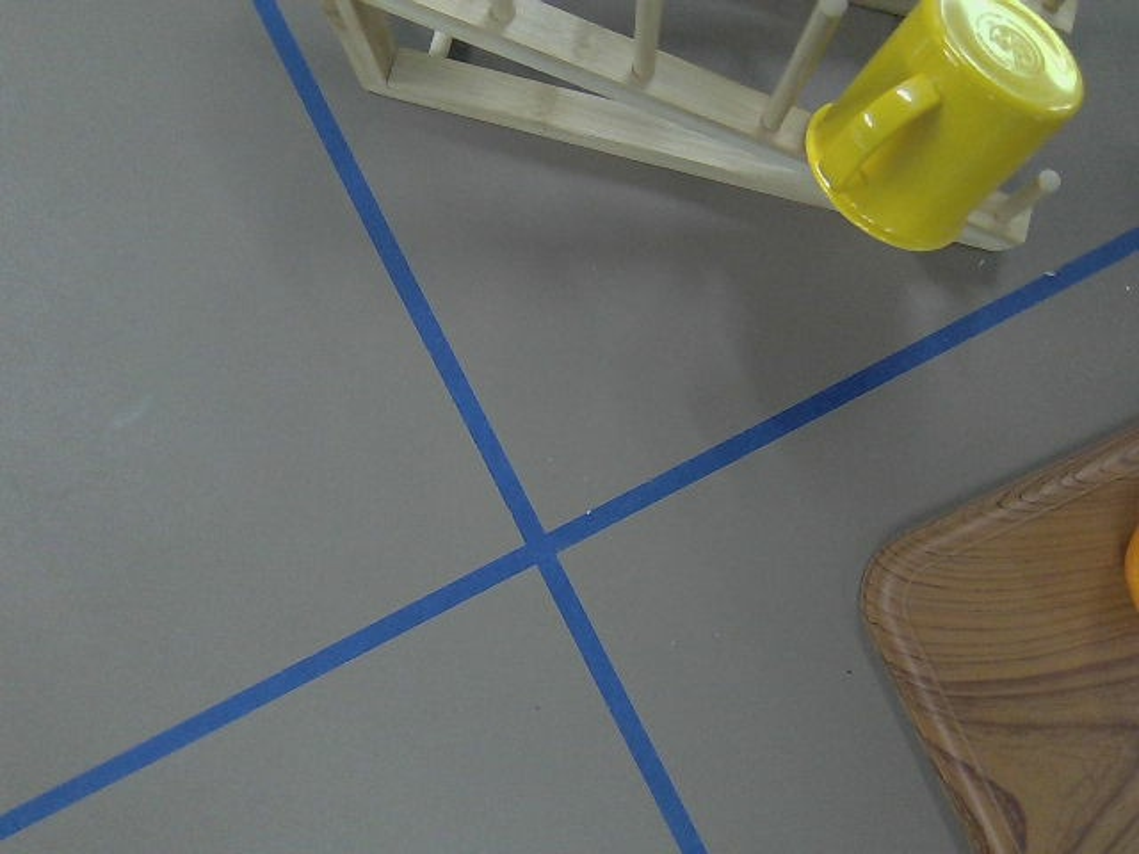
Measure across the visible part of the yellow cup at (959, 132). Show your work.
True size: about 6.5 cm
Endpoints: (875, 54), (1008, 177)
Apparent size = sqrt((1008 - 875)^2 + (177 - 54)^2) = 181 px
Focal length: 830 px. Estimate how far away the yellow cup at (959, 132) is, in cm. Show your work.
Depth = focal length * true size / apparent size = 830 * 6.5 / 181 = 29.8 cm
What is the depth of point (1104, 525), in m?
0.356
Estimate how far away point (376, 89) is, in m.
0.386
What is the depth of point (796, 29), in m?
0.392
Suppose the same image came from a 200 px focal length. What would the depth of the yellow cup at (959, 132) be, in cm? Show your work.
Depth = focal length * true size / apparent size = 200 * 6.5 / 181 = 7.2 cm
